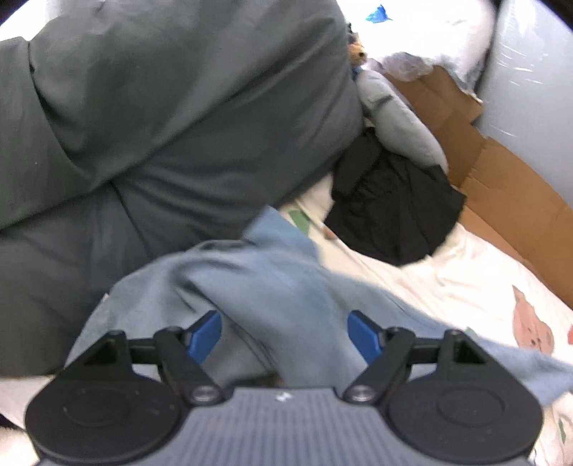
Input: What's the camera depth reading for the point at (338, 186)? Use cm. Roughly is fine. Say it as you would aloud.
Output: Forty-six centimetres
Input: Estimate the camera's range to the point at (131, 70). Use cm. Roughly is fine. Say it as you would aloud.
Output: Twenty centimetres
Input: More than 4.9 centimetres between the camera and the point at (441, 370)? Return a boolean.
Output: True
Input: Under 16 centimetres from the camera, the point at (159, 164)? Return a boolean.
Output: False
Input: How much is the distance from the point at (131, 70) to the point at (338, 186)? Use cm. Roughly is fine. Say it as you would aloud.
Output: Thirty-eight centimetres
Input: The point at (487, 124) closer than 20 centimetres to the lens? Return a boolean.
Output: False
Input: how far apart the point at (487, 124) and the point at (399, 175)
Use cm. Roughly is fine. Say it as you would aloud.
Output: Thirty-seven centimetres
Input: Depth of the point at (192, 226) from the viewer? Use cm. Roughly is fine. Say it as you would aloud.
Output: Thirty-six centimetres
